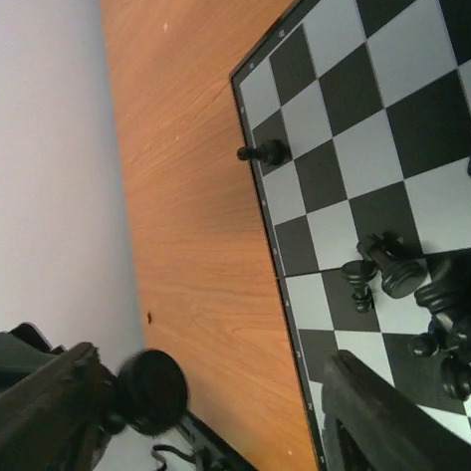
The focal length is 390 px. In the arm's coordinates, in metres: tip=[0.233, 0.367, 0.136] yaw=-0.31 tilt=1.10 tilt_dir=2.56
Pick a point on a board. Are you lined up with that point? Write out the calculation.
Board: pixel (381, 88)
Spot straight below the gripper: (217, 362)
Error right in the image ~ -0.046 m (as if seen from straight overhead; perspective puts the point's pixel right of the landing spot)
Error up in the image ~ 0.072 m
Image right, in the arm's axes = (cos(yaw), sin(yaw)) = (cos(-0.31), sin(-0.31)) = (0.952, -0.305)
Image up, in the arm's axes = (-sin(yaw), cos(yaw)) = (0.305, 0.952)
Move = error right * image right + error up * image up = -0.046 * (0.952, -0.305) + 0.072 * (0.305, 0.952) = (-0.022, 0.083) m
Target = tip + move = (0.233, 0.367) + (-0.022, 0.083) = (0.211, 0.450) m
Distance to move = sqrt((-0.022)**2 + 0.083**2) = 0.086 m
Lined up (within 0.02 m)? 0.086 >= 0.02, so no
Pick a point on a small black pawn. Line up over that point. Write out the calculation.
Small black pawn: pixel (358, 272)
Spot straight below the gripper: (217, 362)
Error right in the image ~ -0.042 m (as if seen from straight overhead; perspective puts the point's pixel right of the landing spot)
Error up in the image ~ -0.007 m (as if seen from straight overhead; perspective puts the point's pixel above the landing spot)
Image right, in the arm's axes = (cos(yaw), sin(yaw)) = (cos(-0.31), sin(-0.31)) = (0.952, -0.305)
Image up, in the arm's axes = (-sin(yaw), cos(yaw)) = (0.305, 0.952)
Move = error right * image right + error up * image up = -0.042 * (0.952, -0.305) + (-0.007) * (0.305, 0.952) = (-0.042, 0.006) m
Target = tip + move = (0.233, 0.367) + (-0.042, 0.006) = (0.191, 0.373) m
Distance to move = sqrt((-0.042)**2 + 0.006**2) = 0.042 m
Already lined up (within 0.02 m)? 0.042 >= 0.02, so no
